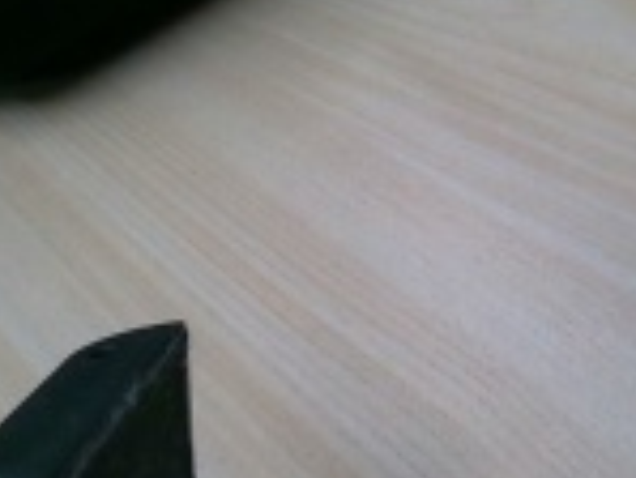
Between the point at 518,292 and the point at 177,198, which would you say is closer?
the point at 518,292

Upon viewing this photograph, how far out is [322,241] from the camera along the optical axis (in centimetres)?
18.7

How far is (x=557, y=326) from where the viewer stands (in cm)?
15.8

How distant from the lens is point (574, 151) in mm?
180

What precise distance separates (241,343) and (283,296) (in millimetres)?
12

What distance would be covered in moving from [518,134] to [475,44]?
0.097 ft

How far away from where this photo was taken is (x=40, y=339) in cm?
19.6

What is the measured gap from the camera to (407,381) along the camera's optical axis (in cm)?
16.1

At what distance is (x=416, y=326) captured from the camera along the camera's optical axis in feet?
0.55

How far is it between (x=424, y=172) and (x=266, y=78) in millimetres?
53

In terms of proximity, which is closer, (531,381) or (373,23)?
(531,381)

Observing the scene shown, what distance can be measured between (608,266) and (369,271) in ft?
0.15

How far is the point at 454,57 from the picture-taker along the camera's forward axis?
0.678 feet

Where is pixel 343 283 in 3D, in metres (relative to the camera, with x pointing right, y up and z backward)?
(0.005, -0.009, -0.179)

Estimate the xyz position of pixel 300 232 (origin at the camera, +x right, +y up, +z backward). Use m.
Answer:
(-0.003, 0.001, -0.190)

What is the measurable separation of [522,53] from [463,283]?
0.198 feet

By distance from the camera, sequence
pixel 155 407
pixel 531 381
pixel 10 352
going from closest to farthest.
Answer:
pixel 155 407
pixel 531 381
pixel 10 352

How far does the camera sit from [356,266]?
18.0 centimetres

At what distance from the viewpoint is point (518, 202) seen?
17.7 cm

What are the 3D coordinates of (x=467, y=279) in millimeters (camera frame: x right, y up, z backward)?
(28, -8, -170)

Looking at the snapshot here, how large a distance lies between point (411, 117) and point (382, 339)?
0.180 feet

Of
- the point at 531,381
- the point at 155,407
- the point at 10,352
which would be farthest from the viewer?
the point at 10,352

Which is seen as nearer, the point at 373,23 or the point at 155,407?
the point at 155,407
